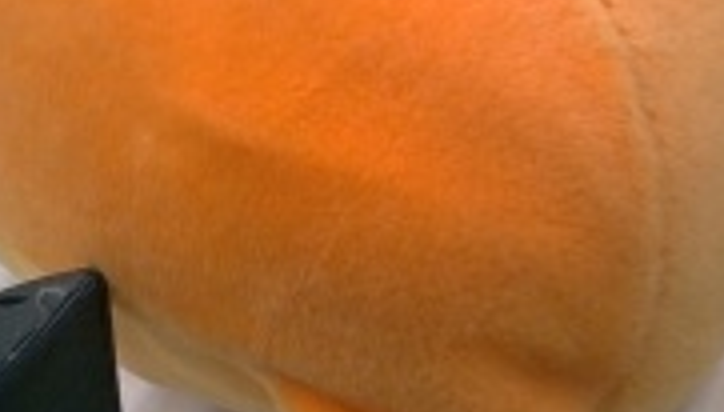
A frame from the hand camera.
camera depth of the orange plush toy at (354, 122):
0.07 m
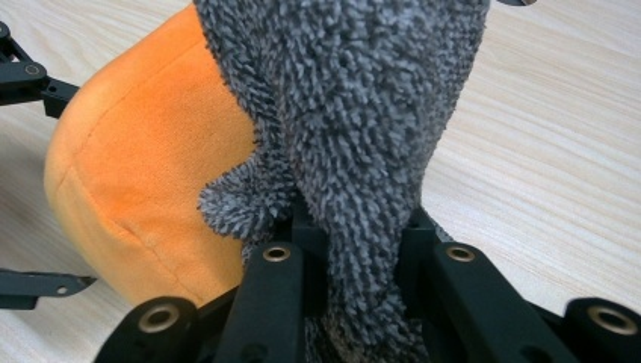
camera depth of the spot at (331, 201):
0.07 m
